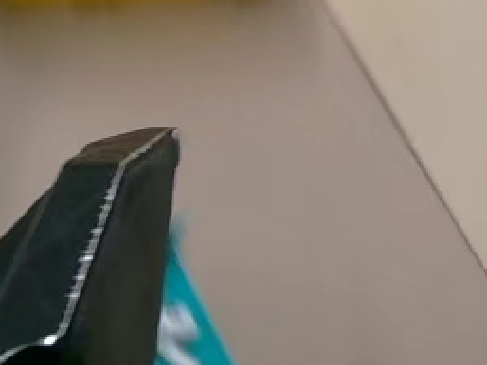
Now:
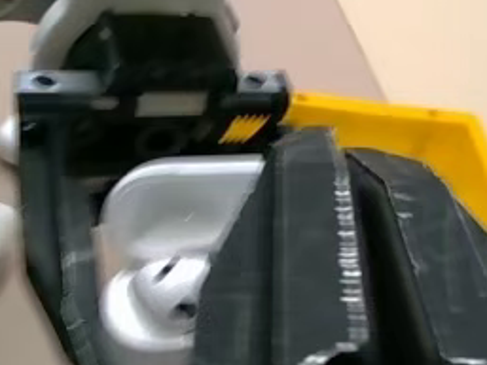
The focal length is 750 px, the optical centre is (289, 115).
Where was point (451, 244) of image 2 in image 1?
on the gripper
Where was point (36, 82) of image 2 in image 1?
out of view
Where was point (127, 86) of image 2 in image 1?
out of view
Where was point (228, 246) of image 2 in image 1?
on the gripper
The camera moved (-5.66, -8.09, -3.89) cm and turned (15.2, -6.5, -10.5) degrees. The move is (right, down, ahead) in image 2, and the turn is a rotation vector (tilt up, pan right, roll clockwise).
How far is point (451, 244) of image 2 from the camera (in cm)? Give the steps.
Match in image 1: it moves with the camera, so can't triangulate
Estimated depth ≈ 7.0 cm
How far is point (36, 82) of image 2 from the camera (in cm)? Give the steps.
Match in image 1: out of view, so can't triangulate
Estimated depth ≈ 19.9 cm
